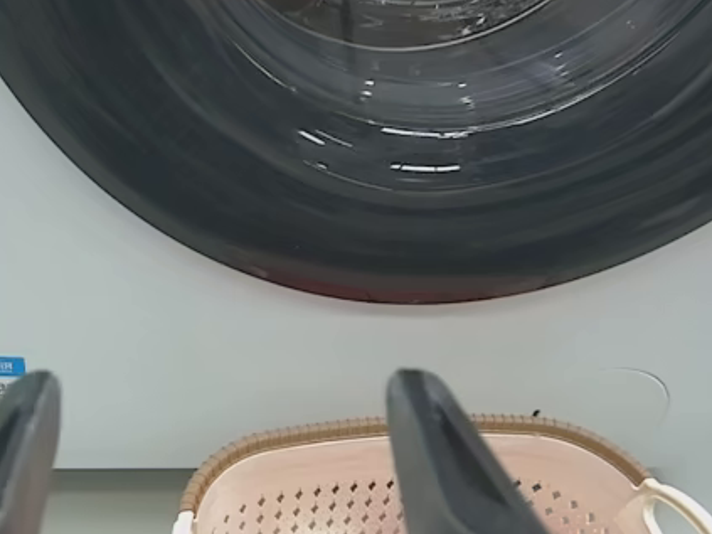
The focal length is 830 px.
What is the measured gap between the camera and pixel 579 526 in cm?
53.4

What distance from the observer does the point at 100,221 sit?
46.5 centimetres

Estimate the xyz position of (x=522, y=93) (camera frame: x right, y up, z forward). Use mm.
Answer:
(89, 93, 480)

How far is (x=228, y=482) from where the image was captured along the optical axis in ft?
1.559

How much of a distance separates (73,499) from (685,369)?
0.460 metres

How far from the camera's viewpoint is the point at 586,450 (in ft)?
1.724

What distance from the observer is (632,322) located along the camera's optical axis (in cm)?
57.9

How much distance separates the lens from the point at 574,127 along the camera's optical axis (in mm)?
480

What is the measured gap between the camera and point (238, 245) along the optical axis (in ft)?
1.491

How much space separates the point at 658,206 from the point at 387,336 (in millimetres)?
175

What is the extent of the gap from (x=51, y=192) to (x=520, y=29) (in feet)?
0.909

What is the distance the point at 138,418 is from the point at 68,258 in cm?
14.3

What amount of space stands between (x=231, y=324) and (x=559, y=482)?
23.4cm

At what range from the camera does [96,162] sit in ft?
1.394

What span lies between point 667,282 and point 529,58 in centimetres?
18.0

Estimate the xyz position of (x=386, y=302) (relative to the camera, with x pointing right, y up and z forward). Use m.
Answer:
(0.018, -0.022, 0.496)

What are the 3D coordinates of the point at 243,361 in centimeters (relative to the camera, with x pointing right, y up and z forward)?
(-7.5, -6.4, 54.5)

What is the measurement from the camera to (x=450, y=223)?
1.547 ft
